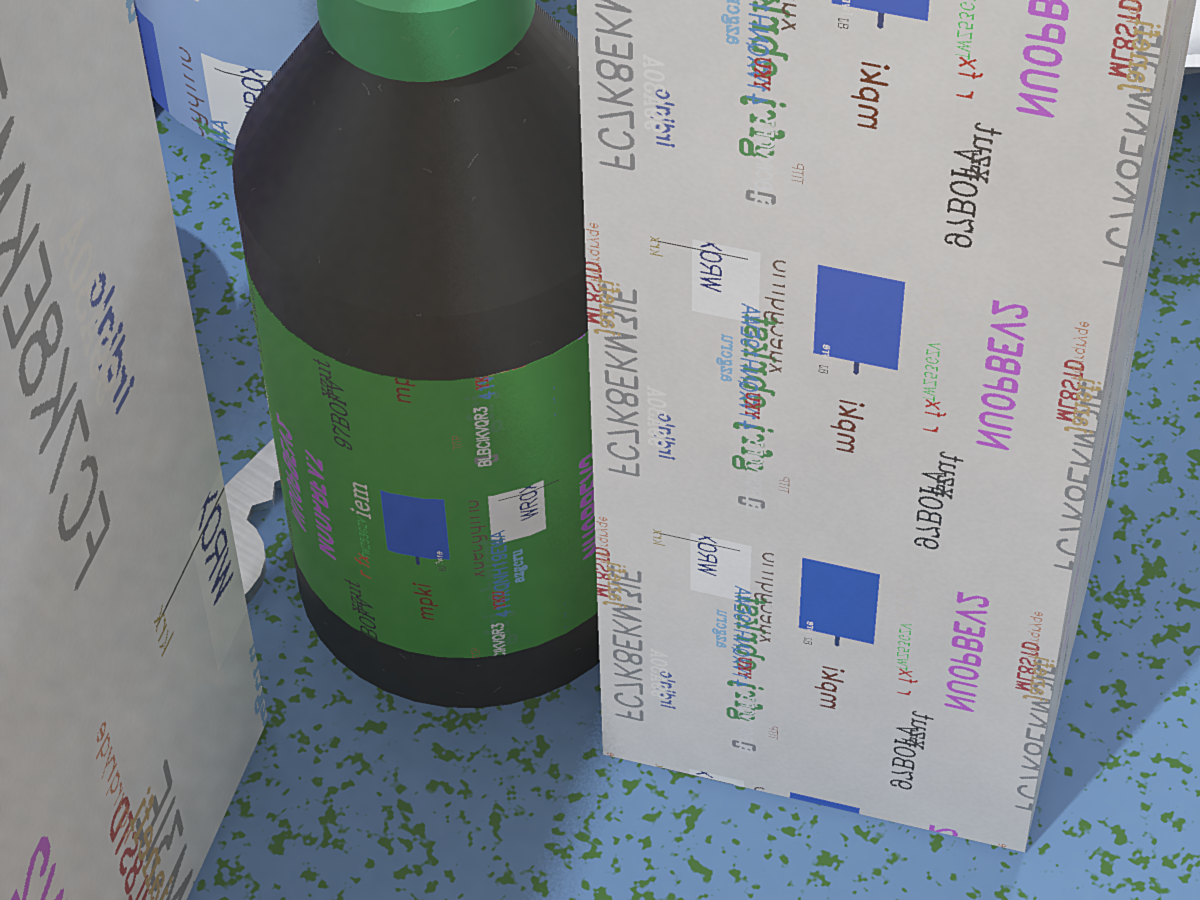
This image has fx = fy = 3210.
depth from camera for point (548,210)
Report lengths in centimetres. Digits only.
44.7
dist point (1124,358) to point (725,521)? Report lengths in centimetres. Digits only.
6.7
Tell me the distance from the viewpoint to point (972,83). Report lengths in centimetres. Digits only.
37.8
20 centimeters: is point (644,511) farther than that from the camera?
Yes
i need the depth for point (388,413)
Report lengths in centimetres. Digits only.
46.6
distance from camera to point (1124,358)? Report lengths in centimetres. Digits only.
47.6
